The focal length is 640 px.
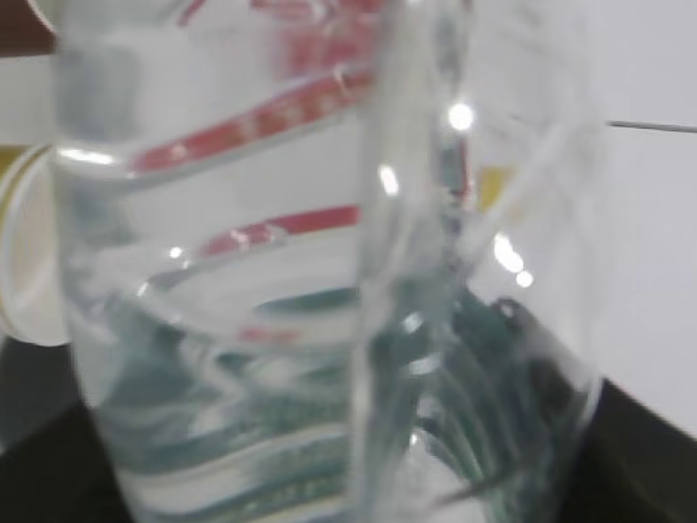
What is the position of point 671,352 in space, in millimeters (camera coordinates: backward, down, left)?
(-443, 62, -219)

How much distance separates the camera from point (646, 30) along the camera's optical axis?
0.436 m

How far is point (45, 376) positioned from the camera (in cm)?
30.9

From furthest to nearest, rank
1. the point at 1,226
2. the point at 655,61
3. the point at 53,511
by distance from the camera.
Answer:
the point at 655,61 → the point at 1,226 → the point at 53,511

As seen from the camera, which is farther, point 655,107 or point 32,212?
point 655,107

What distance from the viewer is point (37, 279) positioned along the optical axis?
0.709 feet

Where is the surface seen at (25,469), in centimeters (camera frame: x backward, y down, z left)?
(-7.3, 2.3, 3.5)

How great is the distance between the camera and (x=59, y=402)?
1.042ft

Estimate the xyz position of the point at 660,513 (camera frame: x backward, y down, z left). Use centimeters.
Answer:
(-6.2, 2.3, -2.9)

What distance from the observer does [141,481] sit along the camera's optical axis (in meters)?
0.077

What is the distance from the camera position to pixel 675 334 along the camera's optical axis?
0.443 metres

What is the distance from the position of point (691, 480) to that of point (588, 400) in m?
0.019

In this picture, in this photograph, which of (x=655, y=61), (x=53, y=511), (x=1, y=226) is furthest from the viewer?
(x=655, y=61)

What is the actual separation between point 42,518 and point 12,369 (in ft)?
0.843

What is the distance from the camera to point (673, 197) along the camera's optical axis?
1.445ft

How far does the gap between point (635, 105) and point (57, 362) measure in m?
0.390

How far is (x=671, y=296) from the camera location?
442 millimetres

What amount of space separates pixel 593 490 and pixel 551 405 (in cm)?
1.9

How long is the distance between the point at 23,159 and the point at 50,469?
0.163m

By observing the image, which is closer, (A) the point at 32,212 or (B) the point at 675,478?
(B) the point at 675,478

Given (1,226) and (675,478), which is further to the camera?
(1,226)

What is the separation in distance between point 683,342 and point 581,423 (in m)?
0.415

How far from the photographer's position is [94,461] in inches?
2.94
